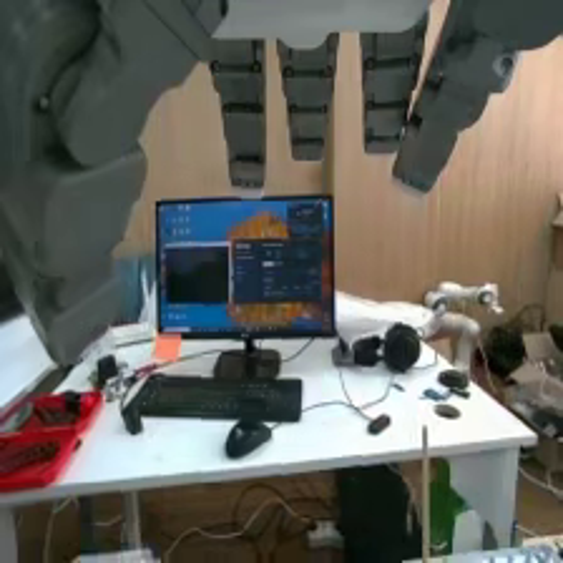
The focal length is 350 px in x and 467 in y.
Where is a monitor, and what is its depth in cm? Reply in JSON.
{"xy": [250, 270], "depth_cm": 104.5}
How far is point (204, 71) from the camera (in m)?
2.49
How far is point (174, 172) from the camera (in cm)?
255.2
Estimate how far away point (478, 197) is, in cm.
273.0
